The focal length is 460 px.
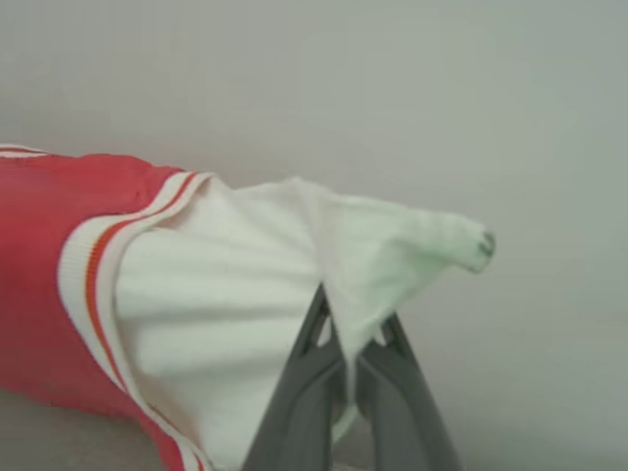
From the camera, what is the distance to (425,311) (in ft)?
1.198

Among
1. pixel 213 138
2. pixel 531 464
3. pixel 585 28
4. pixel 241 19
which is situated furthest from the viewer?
pixel 531 464

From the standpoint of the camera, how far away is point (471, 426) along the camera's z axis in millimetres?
402

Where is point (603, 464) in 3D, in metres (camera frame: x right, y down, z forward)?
(0.254, 0.202, 0.366)

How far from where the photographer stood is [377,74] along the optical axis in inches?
10.85

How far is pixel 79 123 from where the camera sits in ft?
1.124

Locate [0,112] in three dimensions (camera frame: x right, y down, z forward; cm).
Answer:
(-23.3, -9.1, 35.3)

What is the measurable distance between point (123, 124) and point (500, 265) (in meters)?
0.290

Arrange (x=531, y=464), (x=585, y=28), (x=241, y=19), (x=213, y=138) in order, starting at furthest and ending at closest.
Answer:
1. (x=531, y=464)
2. (x=213, y=138)
3. (x=241, y=19)
4. (x=585, y=28)

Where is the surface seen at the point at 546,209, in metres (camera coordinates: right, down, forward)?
(0.156, -0.018, 0.295)

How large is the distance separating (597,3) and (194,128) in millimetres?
253

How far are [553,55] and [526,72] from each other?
1.6 cm

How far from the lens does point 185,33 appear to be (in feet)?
0.948

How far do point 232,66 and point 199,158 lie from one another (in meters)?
0.072

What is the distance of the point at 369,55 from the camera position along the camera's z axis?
270mm

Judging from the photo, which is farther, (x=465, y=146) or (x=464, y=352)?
(x=464, y=352)

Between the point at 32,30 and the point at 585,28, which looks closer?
the point at 585,28

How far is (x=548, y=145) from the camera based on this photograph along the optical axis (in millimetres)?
274

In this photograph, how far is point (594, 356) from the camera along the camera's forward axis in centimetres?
35.3

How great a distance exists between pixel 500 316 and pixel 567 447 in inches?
5.86

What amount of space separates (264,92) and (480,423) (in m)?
0.340

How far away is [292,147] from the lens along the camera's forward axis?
0.314 meters

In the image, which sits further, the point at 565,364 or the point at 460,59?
the point at 565,364
